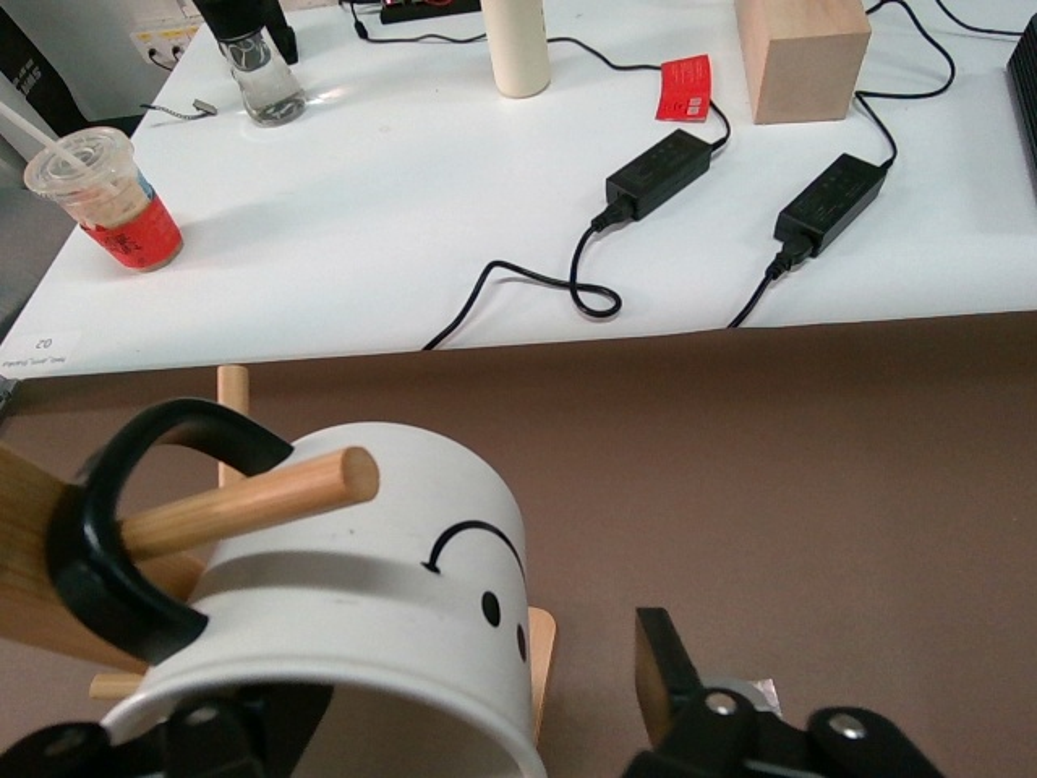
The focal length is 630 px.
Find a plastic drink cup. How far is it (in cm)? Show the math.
Position in the image: (112, 198)
Edge pixels: (85, 230), (137, 166)
Span in the image = sqrt((137 - 85)^2 + (230 - 166)^2) = 82 px
True span: about 8.3 cm
Distance from the camera = focal length * true span / span in the image = 630 * 8.3 / 82 = 63.8 cm
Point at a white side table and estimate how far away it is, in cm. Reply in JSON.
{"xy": [407, 213], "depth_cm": 66.1}
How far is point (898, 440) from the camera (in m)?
0.446
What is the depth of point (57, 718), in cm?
41.2
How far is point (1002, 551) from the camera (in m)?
0.395
